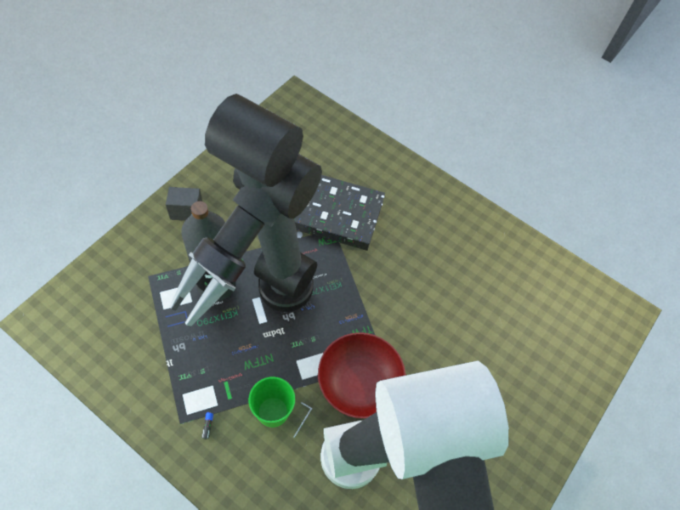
The distance from the camera to the bowl located at (357, 372) is four feet.
The distance from the camera to the block located at (181, 201) is five feet.
The distance from the camera to the book located at (342, 212) is five feet.
The distance from the camera to the battery located at (207, 426) is four feet.
The distance from the camera to the point at (186, 190) is five feet.
The distance from the camera to the point at (264, 264) is four feet.
Relative to the camera, the point at (359, 379) sits at a depth of four feet.
